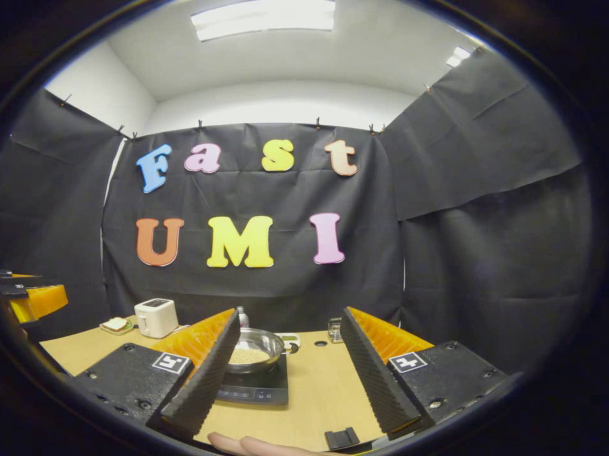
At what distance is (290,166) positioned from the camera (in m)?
1.178

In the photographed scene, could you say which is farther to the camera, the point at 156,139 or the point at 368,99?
the point at 368,99

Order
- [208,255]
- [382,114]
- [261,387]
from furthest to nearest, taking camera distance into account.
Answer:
[382,114] → [208,255] → [261,387]

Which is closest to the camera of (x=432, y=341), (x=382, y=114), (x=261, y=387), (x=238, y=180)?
(x=261, y=387)

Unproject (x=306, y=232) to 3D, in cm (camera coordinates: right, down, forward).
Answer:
(1.3, 2.5, 110.5)

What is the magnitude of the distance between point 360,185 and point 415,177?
339 mm

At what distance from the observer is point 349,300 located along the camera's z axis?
104.1cm

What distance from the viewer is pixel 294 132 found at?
1213 millimetres

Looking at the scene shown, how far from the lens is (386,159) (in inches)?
47.38

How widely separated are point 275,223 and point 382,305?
807 millimetres

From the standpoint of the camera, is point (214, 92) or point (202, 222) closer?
point (202, 222)

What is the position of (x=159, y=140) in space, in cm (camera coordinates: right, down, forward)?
(-99.4, -71.7, 103.7)

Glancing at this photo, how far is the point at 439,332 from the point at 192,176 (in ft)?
5.332

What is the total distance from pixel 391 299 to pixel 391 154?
3.290 feet

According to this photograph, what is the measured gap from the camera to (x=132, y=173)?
0.955 metres

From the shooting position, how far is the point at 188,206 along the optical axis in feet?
3.381

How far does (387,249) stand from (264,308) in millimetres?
770

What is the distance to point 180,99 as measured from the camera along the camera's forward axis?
152.3 centimetres

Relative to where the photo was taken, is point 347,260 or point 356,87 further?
point 356,87

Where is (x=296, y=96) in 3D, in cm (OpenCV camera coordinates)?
(-4.2, -140.4, 154.8)

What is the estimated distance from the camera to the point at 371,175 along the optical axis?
1196 mm

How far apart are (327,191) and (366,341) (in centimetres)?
111.9

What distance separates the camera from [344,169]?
1.197m
